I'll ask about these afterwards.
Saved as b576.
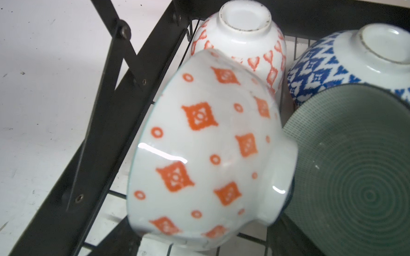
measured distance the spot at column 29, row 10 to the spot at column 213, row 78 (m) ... 0.44
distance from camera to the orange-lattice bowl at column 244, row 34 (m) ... 0.14
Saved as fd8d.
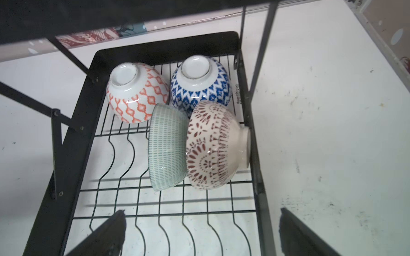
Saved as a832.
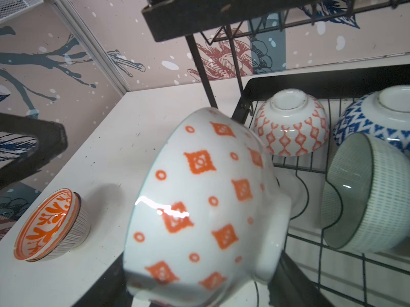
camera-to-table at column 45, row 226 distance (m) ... 0.33
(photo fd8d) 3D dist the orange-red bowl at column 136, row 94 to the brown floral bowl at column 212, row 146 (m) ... 0.17
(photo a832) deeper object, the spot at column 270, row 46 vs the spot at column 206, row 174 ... spot at column 270, row 46
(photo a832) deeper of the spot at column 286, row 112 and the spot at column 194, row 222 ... spot at column 286, row 112
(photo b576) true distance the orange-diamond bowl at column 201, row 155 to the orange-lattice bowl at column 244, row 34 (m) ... 0.12
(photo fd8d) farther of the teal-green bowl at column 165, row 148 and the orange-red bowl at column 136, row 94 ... orange-red bowl
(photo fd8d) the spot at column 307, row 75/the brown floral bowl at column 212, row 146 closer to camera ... brown floral bowl at column 212, row 146
